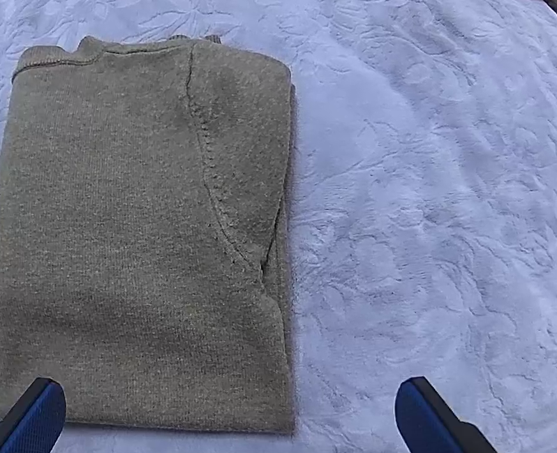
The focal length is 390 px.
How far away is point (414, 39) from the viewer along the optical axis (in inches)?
12.81

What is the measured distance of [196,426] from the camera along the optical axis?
204mm

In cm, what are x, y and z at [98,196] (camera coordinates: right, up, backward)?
(-11.1, 2.1, -22.5)

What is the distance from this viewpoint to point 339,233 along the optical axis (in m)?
0.268

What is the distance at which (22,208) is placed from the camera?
0.209 meters

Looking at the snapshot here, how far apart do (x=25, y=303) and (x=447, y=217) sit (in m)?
0.293

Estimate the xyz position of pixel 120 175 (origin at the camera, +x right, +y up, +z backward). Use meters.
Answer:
(-0.099, 0.034, -0.234)

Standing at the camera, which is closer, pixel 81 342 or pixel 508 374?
pixel 81 342

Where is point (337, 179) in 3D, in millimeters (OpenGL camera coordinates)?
(43, 34, -279)

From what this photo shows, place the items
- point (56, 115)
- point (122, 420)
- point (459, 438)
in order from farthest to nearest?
point (56, 115) → point (122, 420) → point (459, 438)

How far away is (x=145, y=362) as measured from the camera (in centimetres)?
21.2

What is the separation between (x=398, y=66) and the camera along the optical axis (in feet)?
1.040

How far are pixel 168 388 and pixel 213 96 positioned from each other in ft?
0.597

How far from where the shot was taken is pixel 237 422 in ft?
0.672

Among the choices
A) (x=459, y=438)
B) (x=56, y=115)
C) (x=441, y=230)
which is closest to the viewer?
(x=459, y=438)

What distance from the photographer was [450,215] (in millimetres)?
276

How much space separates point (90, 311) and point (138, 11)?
0.279m

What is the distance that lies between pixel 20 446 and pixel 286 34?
343mm

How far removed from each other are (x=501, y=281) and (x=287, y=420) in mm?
187

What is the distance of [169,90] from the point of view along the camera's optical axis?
9.92 inches

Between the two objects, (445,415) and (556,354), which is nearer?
(445,415)

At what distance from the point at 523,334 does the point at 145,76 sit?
0.338 m
